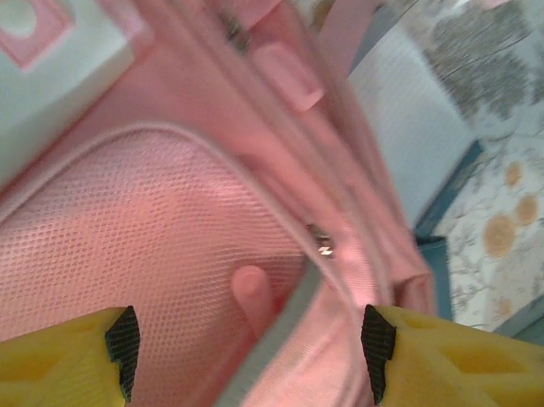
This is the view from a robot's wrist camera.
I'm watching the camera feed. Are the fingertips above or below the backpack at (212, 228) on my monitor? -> Below.
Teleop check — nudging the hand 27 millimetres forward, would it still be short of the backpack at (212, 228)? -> Yes.
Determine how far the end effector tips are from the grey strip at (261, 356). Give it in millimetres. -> 40
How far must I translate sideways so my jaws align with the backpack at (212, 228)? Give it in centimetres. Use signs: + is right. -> -1.4
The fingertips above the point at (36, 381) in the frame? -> Yes.
